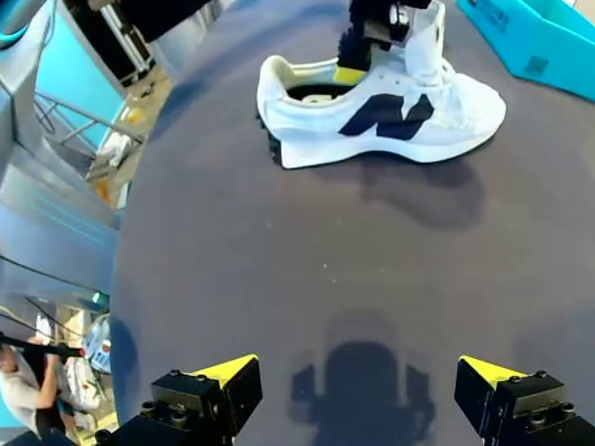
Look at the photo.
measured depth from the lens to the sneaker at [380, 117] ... 244mm
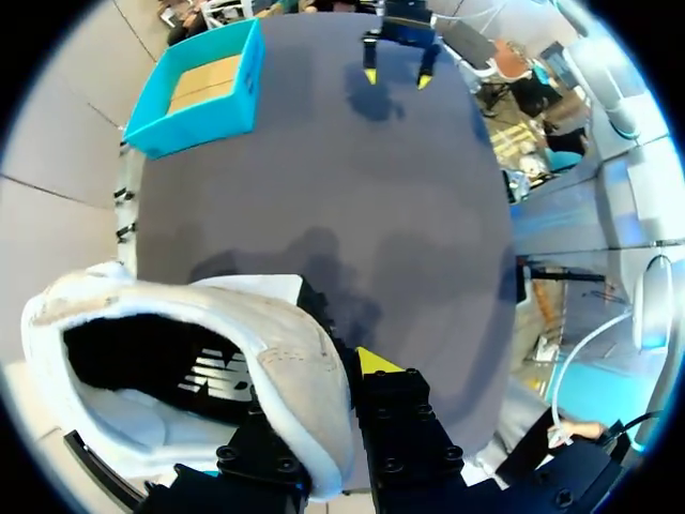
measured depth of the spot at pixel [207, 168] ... 417mm
